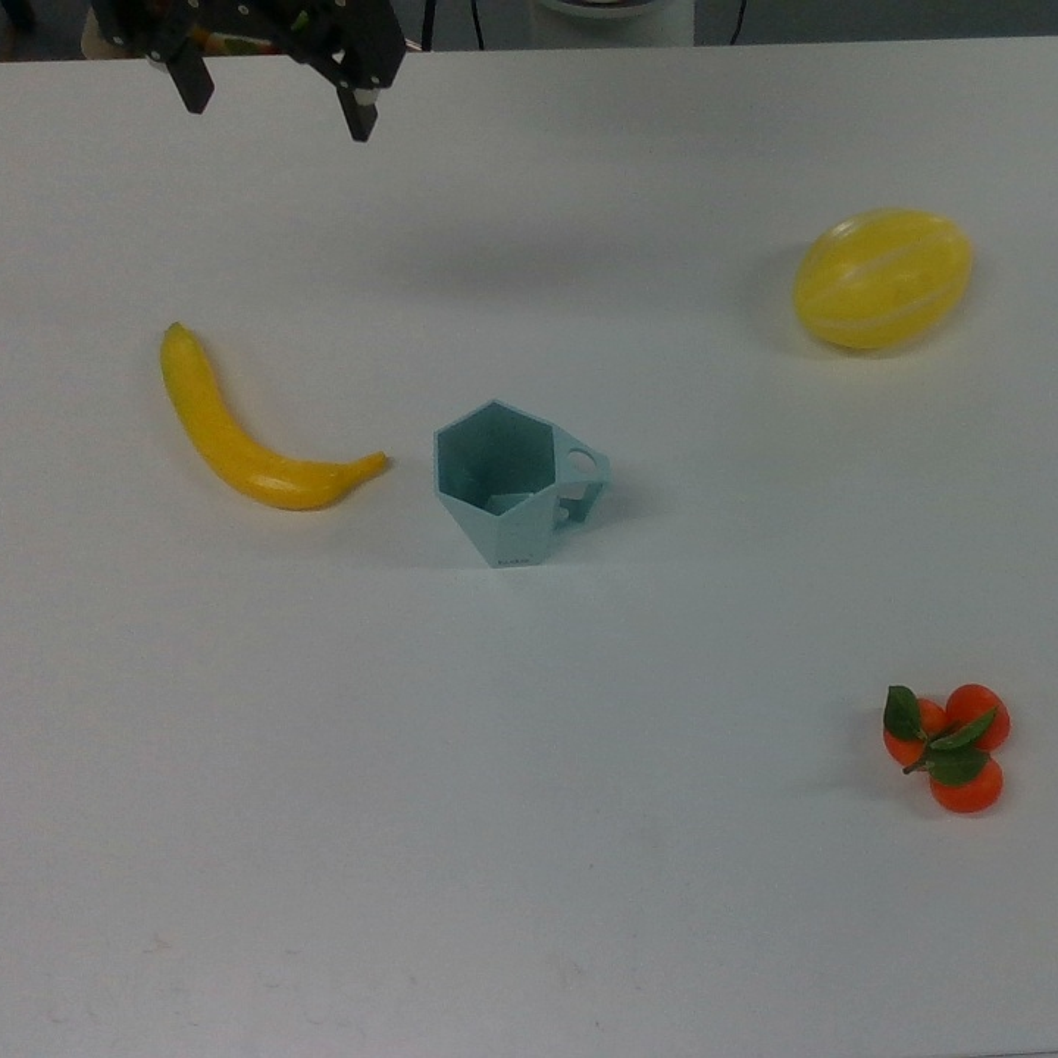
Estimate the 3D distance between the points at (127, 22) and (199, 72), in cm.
4.6
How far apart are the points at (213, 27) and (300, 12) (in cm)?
5.2
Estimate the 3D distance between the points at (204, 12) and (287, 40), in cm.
4.3
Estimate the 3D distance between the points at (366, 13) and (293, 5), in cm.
3.4
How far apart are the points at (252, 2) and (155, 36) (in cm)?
7.3
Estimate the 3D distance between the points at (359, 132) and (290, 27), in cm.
6.8
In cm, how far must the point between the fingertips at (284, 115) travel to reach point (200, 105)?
4.4
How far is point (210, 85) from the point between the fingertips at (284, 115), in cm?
4.5
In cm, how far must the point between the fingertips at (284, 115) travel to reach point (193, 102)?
4.6
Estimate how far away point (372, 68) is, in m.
0.644
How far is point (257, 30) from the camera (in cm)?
62.7
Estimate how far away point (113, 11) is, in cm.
64.7
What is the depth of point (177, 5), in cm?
62.3
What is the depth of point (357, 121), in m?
0.683
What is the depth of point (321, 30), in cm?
64.6
